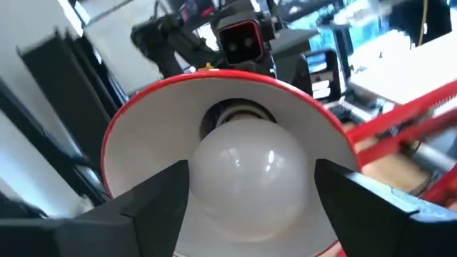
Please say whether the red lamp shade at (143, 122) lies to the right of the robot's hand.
No
